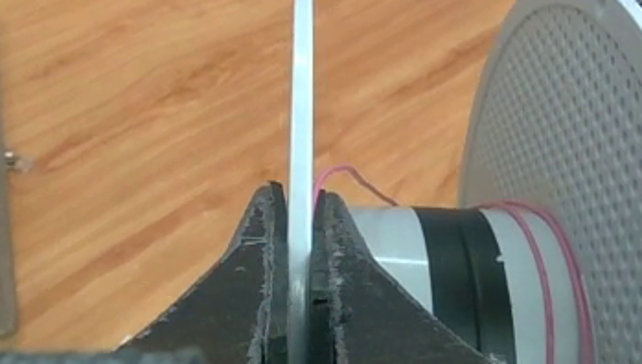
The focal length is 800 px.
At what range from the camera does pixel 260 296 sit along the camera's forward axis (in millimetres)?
95

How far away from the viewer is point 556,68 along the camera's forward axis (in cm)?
18.4

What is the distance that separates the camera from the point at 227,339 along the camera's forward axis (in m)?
0.083

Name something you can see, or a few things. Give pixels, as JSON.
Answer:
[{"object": "thin red cable", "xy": [547, 296]}]

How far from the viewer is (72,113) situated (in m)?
0.623

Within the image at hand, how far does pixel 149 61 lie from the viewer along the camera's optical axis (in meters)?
0.676

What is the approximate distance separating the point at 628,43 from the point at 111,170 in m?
0.502

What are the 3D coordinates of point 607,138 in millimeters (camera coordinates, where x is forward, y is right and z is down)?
(159, 57, -9)

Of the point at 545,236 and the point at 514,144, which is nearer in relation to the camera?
the point at 545,236

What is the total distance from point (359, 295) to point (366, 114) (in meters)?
0.612

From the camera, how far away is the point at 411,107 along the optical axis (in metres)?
0.723

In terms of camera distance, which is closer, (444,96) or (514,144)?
(514,144)

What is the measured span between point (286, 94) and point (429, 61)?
0.160m

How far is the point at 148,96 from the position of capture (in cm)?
65.3

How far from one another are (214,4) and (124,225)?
26.0 cm

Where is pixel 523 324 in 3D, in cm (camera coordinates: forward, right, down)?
(17.5, 4.3, 3.0)

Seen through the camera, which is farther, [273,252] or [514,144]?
[514,144]

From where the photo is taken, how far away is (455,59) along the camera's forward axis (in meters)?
0.779
